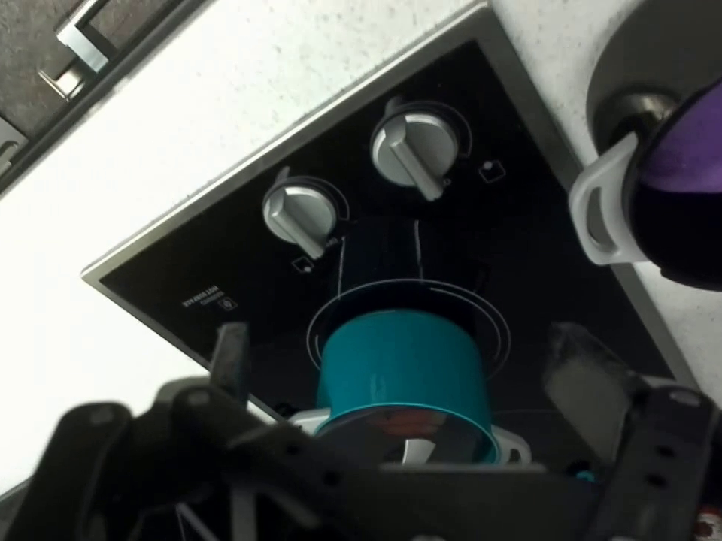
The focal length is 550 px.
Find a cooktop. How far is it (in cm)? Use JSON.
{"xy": [395, 209], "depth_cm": 31.3}
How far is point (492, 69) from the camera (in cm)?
25.0
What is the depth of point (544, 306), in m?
0.353
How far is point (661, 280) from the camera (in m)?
0.330
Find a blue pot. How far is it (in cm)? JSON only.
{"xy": [401, 369], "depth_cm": 32.2}
